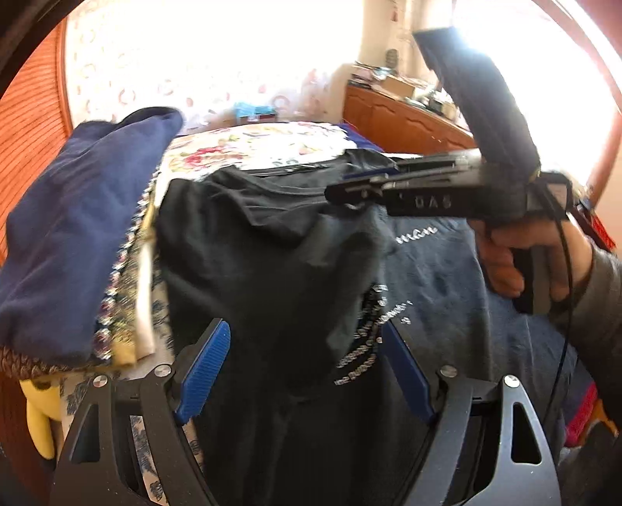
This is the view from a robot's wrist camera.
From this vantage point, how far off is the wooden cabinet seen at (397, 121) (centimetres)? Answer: 138.2
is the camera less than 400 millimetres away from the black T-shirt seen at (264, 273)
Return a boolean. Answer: true
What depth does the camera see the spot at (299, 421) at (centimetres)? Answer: 11.0
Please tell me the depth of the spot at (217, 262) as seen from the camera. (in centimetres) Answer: 17.4
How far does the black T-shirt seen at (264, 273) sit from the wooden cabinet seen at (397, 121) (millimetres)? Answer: 1697
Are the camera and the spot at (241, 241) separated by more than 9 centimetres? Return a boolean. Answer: true
